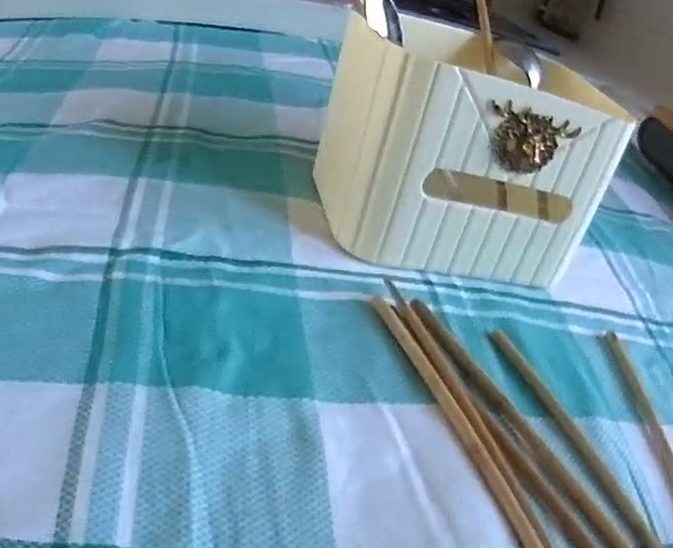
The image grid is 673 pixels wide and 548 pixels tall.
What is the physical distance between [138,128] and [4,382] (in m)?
0.268

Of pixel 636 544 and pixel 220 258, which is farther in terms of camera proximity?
pixel 220 258

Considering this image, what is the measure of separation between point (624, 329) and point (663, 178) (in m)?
0.444

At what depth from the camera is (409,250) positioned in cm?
35.6

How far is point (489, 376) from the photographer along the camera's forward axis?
0.966 ft

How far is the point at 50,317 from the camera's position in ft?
0.856

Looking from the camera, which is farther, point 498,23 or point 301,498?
point 498,23

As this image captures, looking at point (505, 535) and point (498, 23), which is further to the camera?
point (498, 23)

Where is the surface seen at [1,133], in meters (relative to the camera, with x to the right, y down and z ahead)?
(-0.239, -0.115, 0.405)

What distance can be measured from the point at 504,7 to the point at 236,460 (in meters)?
1.357

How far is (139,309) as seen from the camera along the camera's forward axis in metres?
0.280

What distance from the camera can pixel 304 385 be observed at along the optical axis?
0.869 feet

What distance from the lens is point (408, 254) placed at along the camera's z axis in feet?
1.174

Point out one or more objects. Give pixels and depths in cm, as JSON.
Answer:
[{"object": "checked tablecloth", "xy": [97, 307], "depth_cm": 27.4}]

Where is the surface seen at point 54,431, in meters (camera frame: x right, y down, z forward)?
(-0.106, 0.057, 0.212)

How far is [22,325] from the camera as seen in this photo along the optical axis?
253mm

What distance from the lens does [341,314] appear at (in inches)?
12.26

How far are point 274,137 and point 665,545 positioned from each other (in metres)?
0.382
